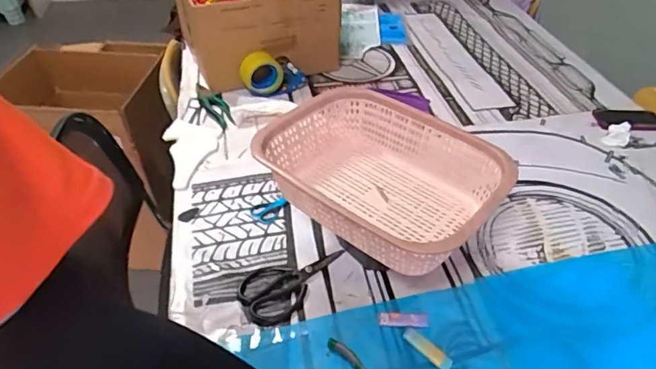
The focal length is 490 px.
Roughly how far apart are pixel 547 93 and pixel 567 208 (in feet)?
1.85

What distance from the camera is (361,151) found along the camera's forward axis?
94.6 cm

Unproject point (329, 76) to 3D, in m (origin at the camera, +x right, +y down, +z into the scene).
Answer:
(0.009, -0.322, 1.458)

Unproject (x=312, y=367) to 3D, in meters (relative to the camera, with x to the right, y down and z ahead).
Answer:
(-0.020, 0.262, 0.716)

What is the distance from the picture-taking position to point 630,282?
814 millimetres

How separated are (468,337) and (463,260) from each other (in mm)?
178

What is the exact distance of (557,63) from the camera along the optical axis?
159.4 centimetres

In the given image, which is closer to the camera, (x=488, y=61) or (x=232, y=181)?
(x=232, y=181)

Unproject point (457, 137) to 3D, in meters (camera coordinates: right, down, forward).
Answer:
(0.220, -0.079, 0.805)

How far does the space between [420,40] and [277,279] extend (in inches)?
46.51

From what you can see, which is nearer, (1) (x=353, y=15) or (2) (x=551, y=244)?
(2) (x=551, y=244)

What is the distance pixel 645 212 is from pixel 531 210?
0.793ft

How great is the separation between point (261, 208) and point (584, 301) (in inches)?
24.17

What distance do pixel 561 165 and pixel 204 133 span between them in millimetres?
844

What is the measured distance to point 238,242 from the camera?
0.92 m

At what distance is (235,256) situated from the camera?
889 mm

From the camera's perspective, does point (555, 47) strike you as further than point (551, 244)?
Yes

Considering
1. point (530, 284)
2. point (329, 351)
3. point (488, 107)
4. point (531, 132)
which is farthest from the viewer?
point (488, 107)

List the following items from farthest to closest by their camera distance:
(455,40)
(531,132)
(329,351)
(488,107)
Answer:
(455,40) > (488,107) > (531,132) > (329,351)

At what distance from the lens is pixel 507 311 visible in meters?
0.77

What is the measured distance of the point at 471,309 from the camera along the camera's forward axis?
777 millimetres

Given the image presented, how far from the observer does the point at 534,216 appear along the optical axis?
3.095 feet

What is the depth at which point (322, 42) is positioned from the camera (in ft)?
4.53
